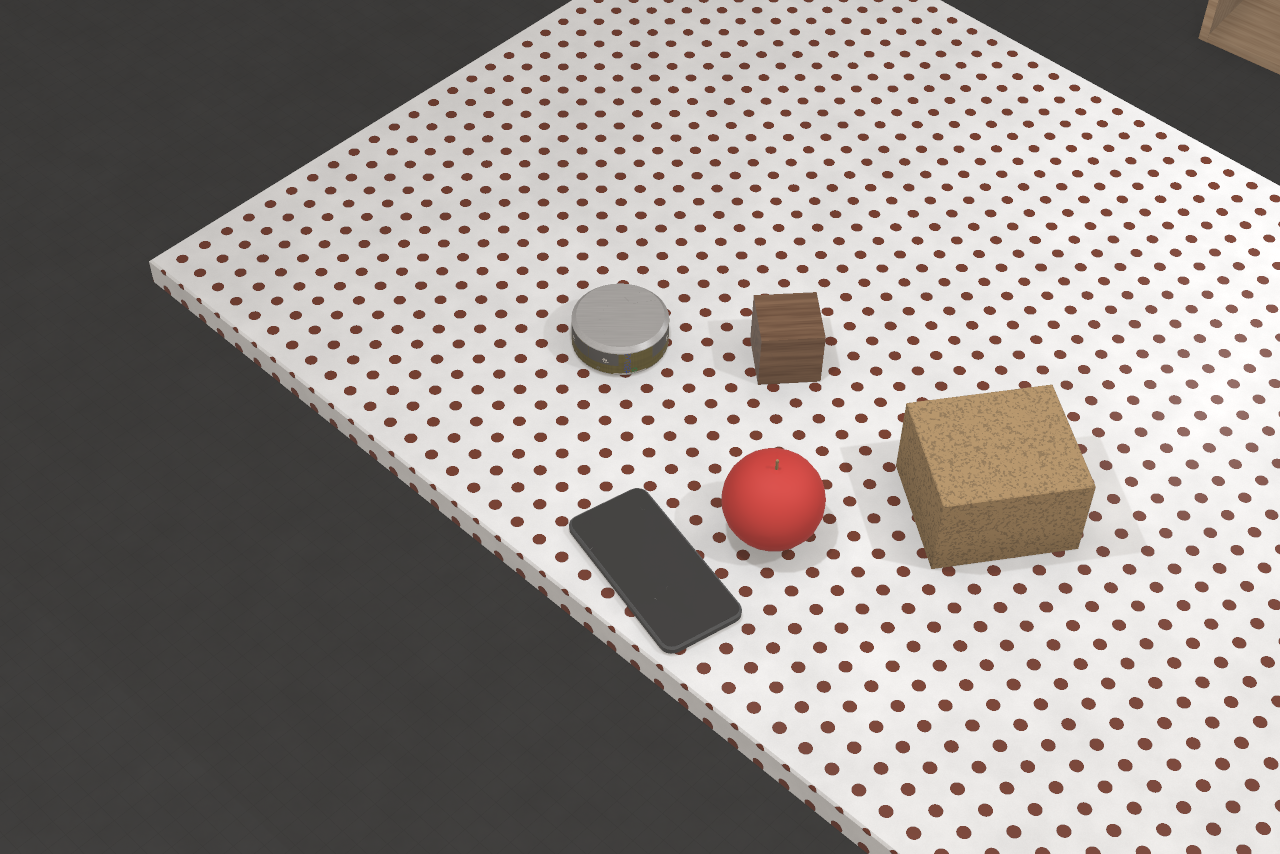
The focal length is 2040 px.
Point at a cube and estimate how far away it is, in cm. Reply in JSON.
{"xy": [787, 338], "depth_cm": 172.3}
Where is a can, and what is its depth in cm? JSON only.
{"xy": [620, 329], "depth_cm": 175.5}
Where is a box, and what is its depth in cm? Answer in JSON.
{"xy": [993, 476], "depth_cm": 159.2}
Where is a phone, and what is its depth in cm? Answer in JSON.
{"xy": [655, 570], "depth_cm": 161.7}
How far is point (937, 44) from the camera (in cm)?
207.5
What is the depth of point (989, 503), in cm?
157.9
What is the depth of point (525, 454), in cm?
170.6
